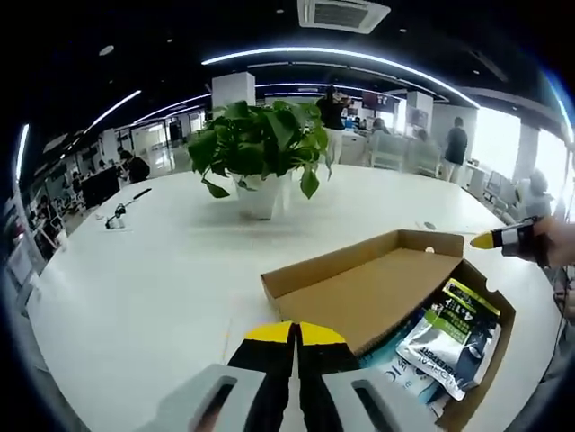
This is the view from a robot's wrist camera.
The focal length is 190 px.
### The bluish packet @ (404, 373) is how far from the camera?
14.1 cm

### How far apart are the shoe box @ (395, 297) and the potted plant @ (260, 148) in real space, point to point?
32.1 cm

### Depth of the surface at (245, 86) from the viewer?
373.7 cm

### What's the additional depth of the potted plant @ (260, 148) compared with the shoe box @ (395, 297)?
12.1 cm

### Work out how far the surface at (430, 103) is from the bluish packet @ (404, 373).
601.1 cm

